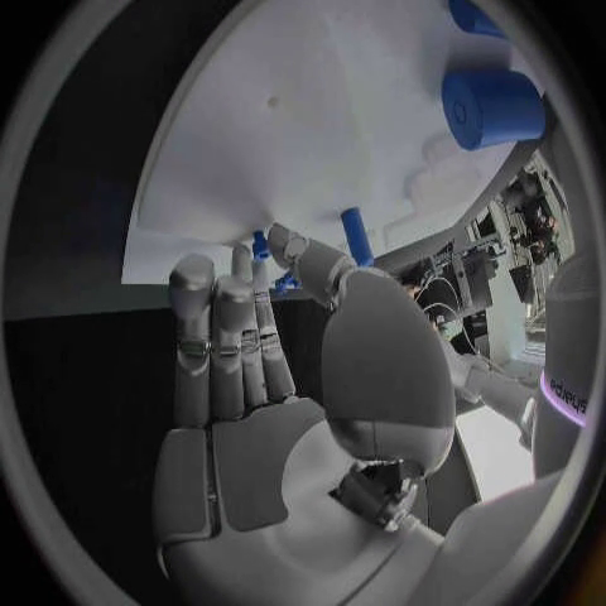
Out of the spot at 344,135 and the small blue peg near 357,234, closest to the camera is the spot at 344,135.
From the spot at 344,135 to the small blue peg near 357,234 it is 60 millimeters.
Depth-wise, the spot at 291,221 exceeds the spot at 308,193 by 22 millimeters.
The camera is separated from the spot at 436,200 by 143 millimeters.
For the spot at 241,231 versus the spot at 259,184, closer to the camera is the spot at 259,184.
The spot at 259,184 and the spot at 410,140 are 93 millimeters apart.
The straight-line distance between the spot at 241,231 and the spot at 291,221 is 36 millimeters.
